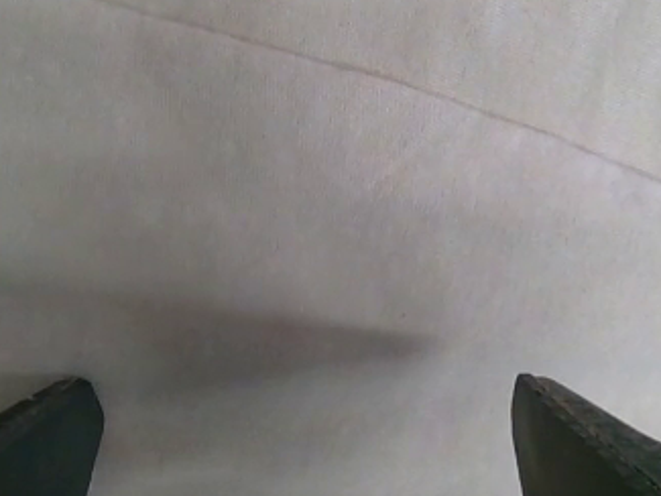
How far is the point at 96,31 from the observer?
137 mm

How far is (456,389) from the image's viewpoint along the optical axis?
0.578 feet

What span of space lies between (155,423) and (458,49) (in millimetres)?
95

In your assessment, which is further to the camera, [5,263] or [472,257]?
[472,257]

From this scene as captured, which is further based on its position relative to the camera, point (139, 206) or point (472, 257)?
point (472, 257)

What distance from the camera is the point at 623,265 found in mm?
184

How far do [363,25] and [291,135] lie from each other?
0.024 meters

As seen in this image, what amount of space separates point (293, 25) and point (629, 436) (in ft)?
0.299

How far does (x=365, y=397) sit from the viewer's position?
0.169m

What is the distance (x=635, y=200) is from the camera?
182mm

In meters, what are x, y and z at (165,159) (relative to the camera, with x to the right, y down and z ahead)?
(-0.030, -0.016, 0.145)

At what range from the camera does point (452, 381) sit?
6.90 inches

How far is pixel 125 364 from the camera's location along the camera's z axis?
150 mm

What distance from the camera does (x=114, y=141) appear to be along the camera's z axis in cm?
14.1

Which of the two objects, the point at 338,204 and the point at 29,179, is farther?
the point at 338,204

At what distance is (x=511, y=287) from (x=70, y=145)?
96 millimetres

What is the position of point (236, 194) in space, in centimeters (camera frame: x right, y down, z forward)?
(-1.7, -1.0, 15.0)

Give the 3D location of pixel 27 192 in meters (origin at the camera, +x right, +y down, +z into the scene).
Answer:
(-0.052, -0.009, 0.138)

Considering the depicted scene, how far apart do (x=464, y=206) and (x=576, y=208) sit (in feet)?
0.092

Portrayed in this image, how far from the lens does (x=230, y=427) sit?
16.0 cm

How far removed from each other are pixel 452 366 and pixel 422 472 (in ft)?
0.084
